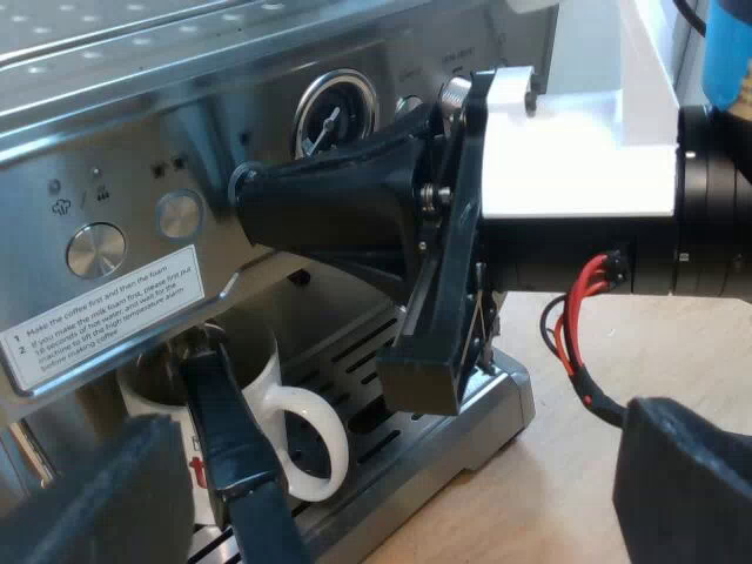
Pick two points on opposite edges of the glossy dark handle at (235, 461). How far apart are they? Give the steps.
Physical size ≈ 2.4 cm
Endpoints: (206, 471), (273, 449)
Size in pixels = √((273 - 206)² + (471 - 449)²) = 71 px
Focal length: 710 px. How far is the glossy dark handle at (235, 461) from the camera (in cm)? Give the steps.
Distance = focal length · physical size / size in pixels = 710 · 2.4 / 71 = 24.0 cm
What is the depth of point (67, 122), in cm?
20.3
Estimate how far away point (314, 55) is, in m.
0.259
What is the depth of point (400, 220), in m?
0.221
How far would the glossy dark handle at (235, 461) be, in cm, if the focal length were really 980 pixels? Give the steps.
Distance = focal length · physical size / size in pixels = 980 · 2.4 / 71 = 33.1 cm
